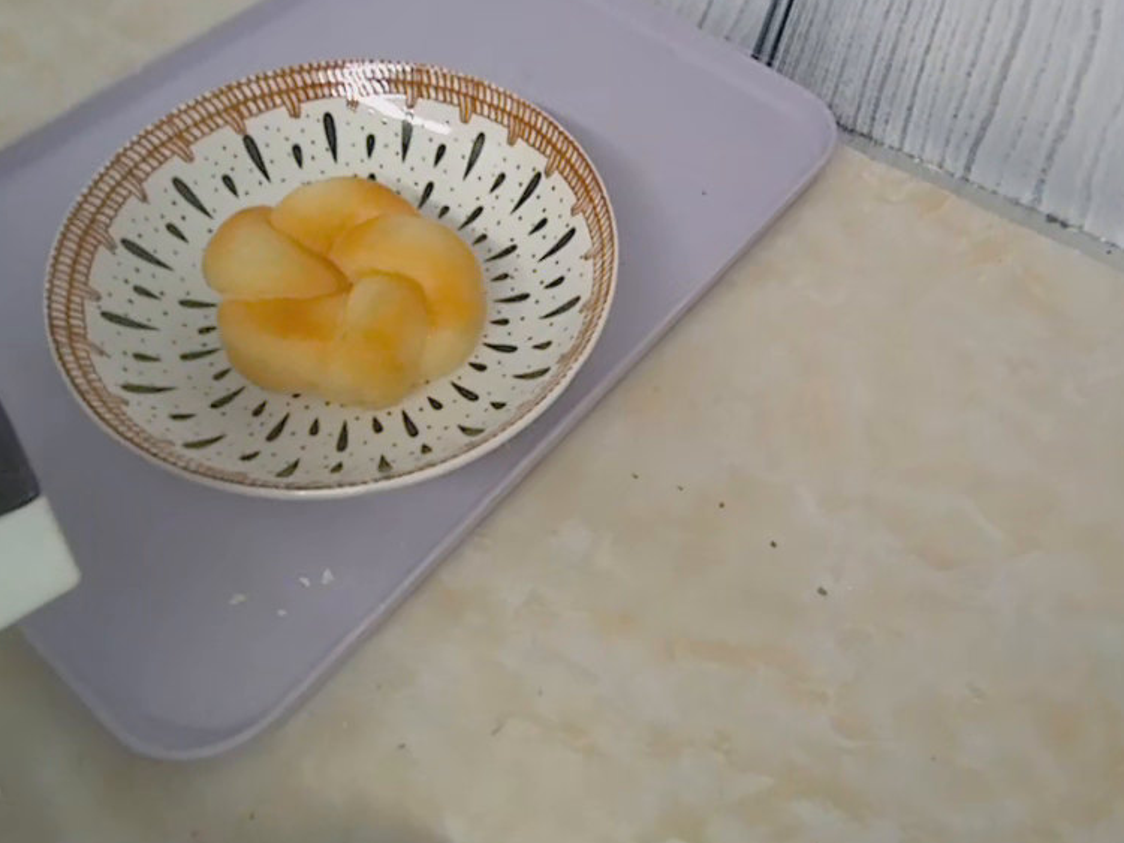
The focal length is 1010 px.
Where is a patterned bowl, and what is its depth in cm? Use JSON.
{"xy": [421, 131], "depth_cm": 42.1}
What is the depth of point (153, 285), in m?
0.36
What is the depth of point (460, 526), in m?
0.33
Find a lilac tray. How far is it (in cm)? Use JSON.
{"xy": [172, 641], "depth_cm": 31.5}
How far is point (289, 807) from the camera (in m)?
0.29
